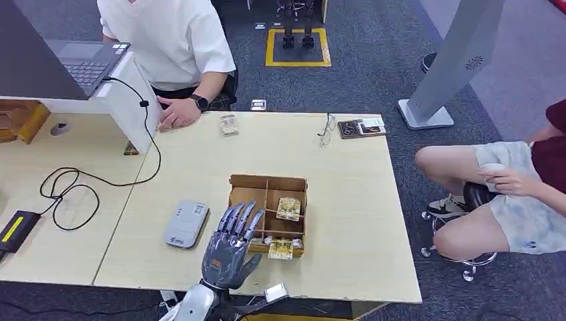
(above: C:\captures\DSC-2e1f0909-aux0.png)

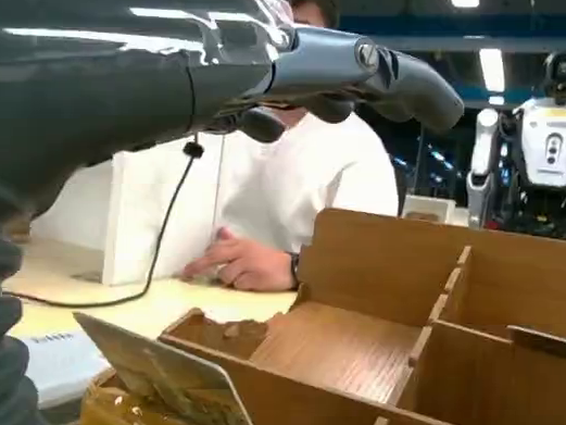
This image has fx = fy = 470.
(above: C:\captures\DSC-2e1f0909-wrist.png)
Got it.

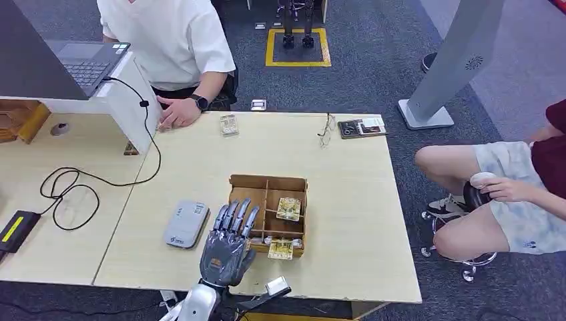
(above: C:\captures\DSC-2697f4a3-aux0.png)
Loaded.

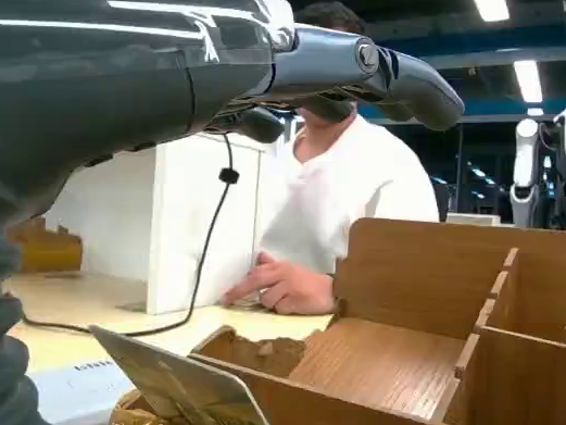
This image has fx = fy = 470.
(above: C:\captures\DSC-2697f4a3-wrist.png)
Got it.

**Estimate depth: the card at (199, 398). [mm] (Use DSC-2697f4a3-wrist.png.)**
The camera is 118 mm from the card at (199, 398).

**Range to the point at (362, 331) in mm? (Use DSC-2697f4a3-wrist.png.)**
I'd estimate 247 mm.

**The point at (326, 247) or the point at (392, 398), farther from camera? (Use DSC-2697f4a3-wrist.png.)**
The point at (326, 247) sits farther back.

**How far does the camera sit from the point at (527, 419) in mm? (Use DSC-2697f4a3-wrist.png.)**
Somewhere near 149 mm.

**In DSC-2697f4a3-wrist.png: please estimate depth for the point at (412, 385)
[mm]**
Somewhere near 203 mm.

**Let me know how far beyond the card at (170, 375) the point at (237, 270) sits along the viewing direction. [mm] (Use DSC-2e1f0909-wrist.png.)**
Depth difference is 471 mm.

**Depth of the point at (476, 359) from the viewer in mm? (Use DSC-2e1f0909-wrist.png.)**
Somewhere near 169 mm.

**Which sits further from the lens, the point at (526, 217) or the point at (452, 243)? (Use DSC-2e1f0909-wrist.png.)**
The point at (526, 217), by depth.

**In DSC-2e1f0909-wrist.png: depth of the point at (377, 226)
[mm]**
Depth: 257 mm.

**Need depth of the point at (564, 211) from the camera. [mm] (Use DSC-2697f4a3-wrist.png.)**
It's 1444 mm away.

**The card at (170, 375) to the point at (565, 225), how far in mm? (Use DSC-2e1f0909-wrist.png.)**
The distance is about 1592 mm.

